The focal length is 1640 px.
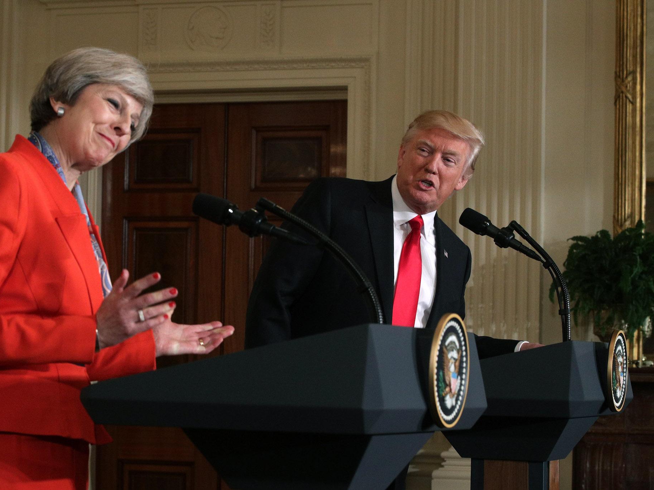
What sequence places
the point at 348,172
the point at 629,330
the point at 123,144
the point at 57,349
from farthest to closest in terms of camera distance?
the point at 348,172 → the point at 629,330 → the point at 123,144 → the point at 57,349

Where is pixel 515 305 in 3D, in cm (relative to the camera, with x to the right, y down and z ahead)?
(102, 33, 887)

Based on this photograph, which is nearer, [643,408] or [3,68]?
[643,408]

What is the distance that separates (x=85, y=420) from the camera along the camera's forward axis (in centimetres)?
278

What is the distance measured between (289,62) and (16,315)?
7238 mm

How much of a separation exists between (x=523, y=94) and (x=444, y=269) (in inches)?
176

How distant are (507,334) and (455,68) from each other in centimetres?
162

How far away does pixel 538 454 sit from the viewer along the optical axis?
4.13m

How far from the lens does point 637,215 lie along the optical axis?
8.83 metres

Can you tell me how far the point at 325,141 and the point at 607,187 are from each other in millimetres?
1860

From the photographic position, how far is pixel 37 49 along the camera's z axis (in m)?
10.3

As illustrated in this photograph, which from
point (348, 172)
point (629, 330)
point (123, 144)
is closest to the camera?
point (123, 144)

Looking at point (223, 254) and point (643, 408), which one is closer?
point (643, 408)

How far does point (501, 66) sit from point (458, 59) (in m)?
0.25

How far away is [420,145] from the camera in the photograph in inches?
199

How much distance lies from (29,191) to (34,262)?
123mm

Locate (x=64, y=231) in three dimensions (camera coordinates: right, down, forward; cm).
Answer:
(-45, -2, 284)

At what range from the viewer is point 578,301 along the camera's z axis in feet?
27.3

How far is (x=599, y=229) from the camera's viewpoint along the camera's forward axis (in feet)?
29.4

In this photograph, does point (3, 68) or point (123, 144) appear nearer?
point (123, 144)

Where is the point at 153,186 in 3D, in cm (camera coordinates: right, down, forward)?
(-108, -37, 1027)

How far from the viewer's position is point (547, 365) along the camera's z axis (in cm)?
395

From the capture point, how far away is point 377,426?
2.19 metres
